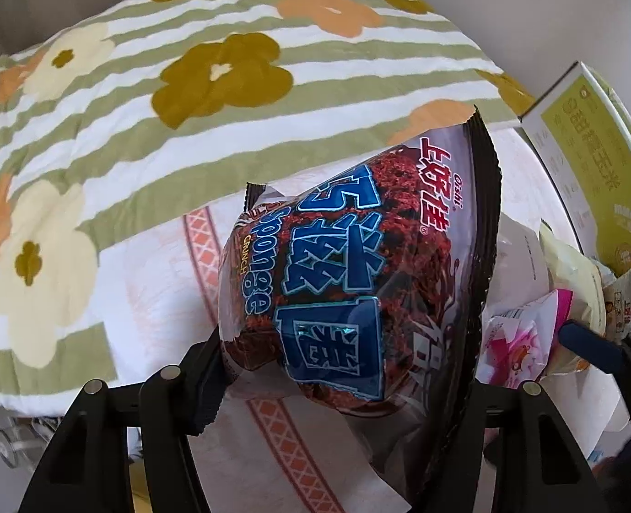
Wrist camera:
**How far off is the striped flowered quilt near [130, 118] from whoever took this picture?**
34.4 centimeters

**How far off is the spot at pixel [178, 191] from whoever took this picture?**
32.0 centimeters

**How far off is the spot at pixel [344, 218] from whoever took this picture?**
6.9 centimeters

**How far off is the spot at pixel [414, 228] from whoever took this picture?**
6.2 centimeters

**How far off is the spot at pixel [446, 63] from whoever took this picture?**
55.4 centimeters

